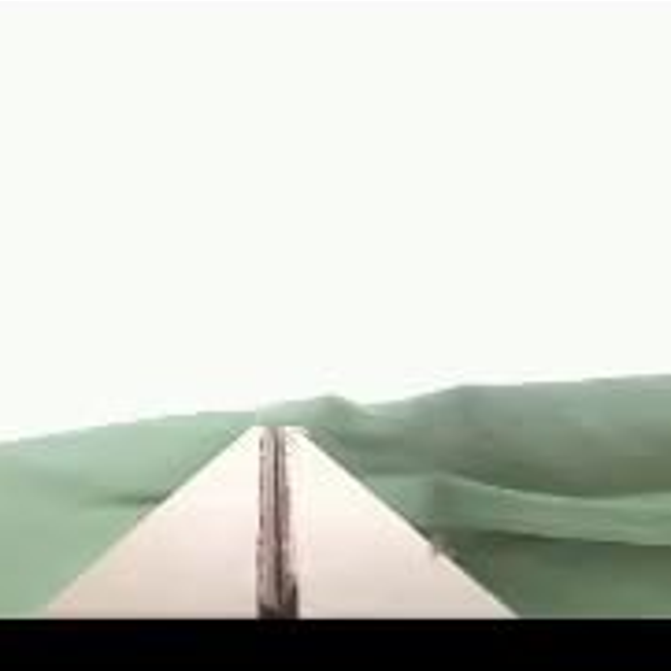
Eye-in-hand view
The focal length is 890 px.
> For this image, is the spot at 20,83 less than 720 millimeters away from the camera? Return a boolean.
true
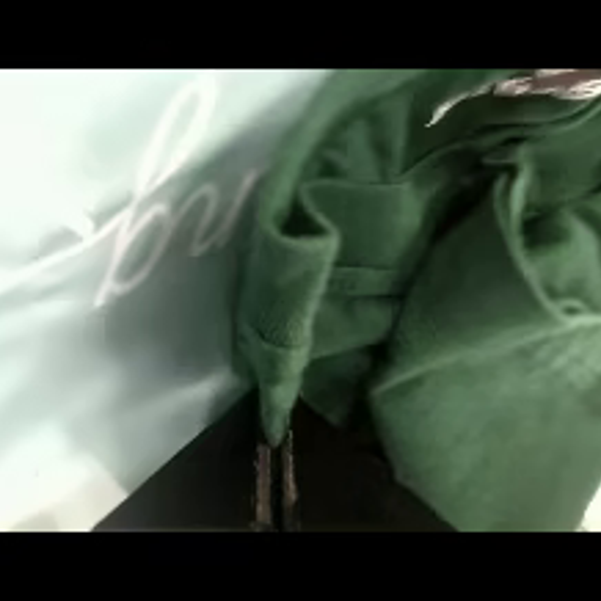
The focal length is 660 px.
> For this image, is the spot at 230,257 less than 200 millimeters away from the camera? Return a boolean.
true
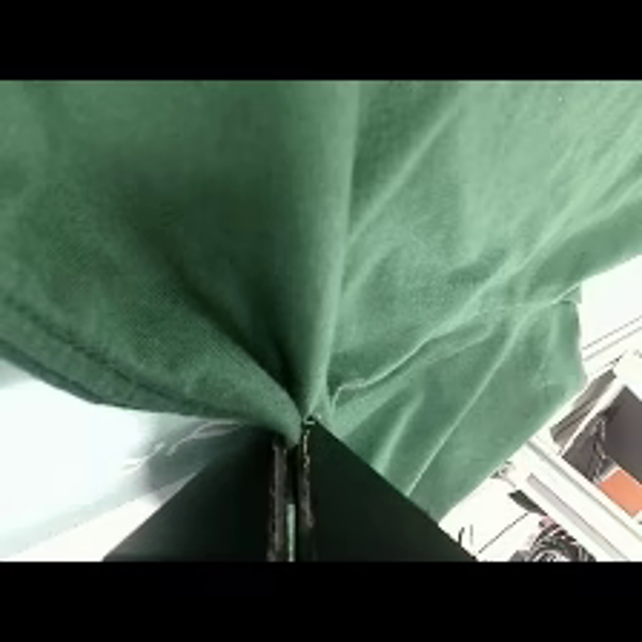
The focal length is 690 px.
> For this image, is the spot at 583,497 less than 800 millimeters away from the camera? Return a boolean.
true
